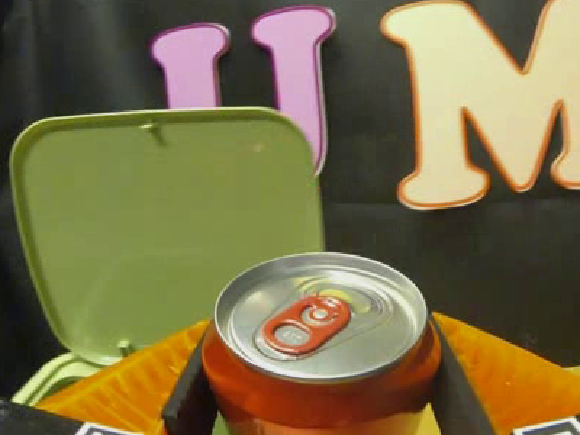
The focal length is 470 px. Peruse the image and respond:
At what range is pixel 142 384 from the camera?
11.4 cm

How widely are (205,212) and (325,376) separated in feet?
0.597

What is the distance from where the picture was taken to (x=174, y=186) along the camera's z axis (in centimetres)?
26.6

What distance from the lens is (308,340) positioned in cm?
11.8

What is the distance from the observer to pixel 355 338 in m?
0.118

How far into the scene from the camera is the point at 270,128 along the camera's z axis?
0.847 ft

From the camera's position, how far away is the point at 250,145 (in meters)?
0.261

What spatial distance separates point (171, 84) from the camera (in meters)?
0.656

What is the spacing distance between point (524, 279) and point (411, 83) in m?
0.331

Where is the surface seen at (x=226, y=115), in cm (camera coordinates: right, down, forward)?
(-3.6, -6.4, 25.3)

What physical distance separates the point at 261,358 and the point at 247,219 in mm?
169

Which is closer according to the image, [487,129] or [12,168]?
[12,168]

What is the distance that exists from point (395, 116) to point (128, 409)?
20.54 inches

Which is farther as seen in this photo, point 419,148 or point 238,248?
point 419,148

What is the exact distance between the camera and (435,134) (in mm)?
541

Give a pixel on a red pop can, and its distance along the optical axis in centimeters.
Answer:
(321, 396), 10.9 centimeters

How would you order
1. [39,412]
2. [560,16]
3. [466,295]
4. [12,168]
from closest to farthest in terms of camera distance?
[39,412]
[12,168]
[560,16]
[466,295]

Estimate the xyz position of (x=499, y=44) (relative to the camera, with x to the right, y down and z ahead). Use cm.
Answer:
(26.2, -23.4, 49.4)
